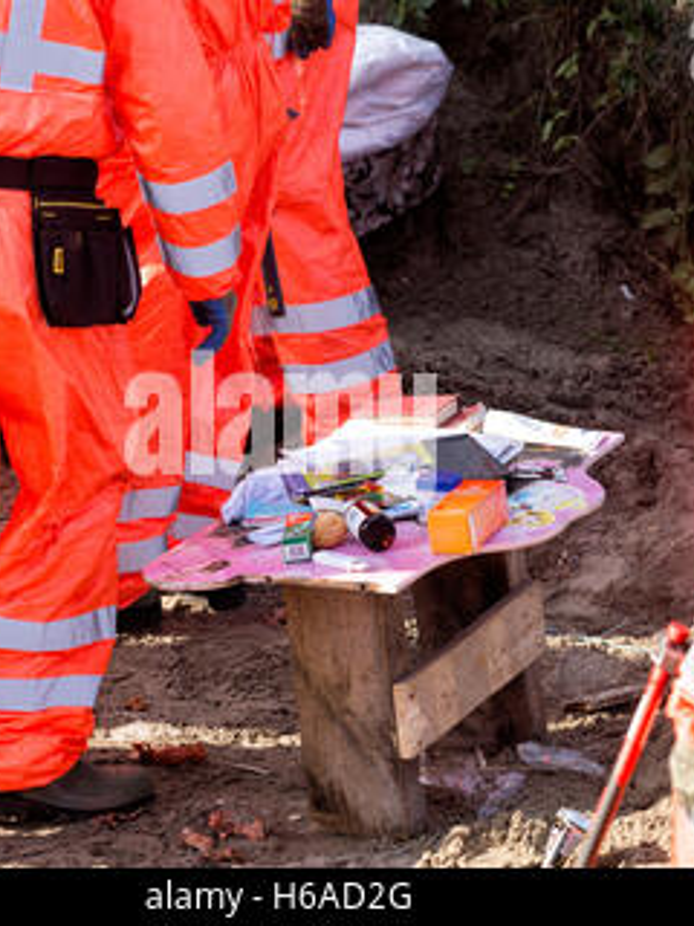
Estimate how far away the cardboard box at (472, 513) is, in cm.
713.7
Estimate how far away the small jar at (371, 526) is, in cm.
731.1
